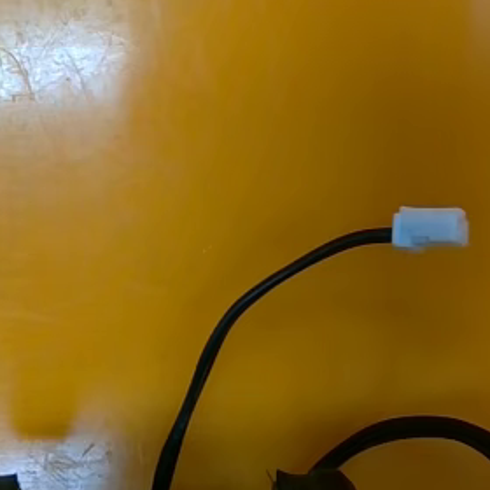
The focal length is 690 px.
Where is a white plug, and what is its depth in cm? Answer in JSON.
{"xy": [427, 228], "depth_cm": 11.0}
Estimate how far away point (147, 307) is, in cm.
11.3
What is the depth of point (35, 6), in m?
0.106
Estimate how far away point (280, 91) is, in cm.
10.8
